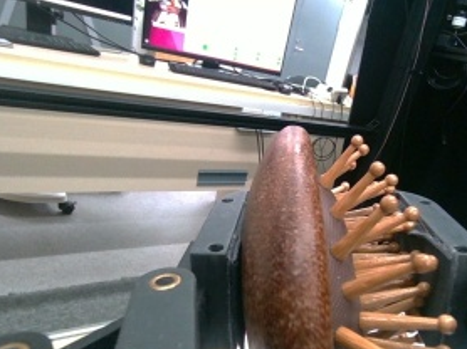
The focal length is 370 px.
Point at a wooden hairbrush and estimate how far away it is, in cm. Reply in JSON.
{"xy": [313, 321], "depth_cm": 6.7}
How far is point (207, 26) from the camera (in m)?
1.46
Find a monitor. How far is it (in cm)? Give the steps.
Location: (229, 32)
Endpoints: (141, 36), (288, 36)
Apparent span = 288 - 141 = 147 px
Actual span: about 60.7 cm
Distance = focal length * actual span / apparent span = 370 * 60.7 / 147 = 152.8 cm
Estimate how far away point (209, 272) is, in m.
0.08
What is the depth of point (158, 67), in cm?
132.6
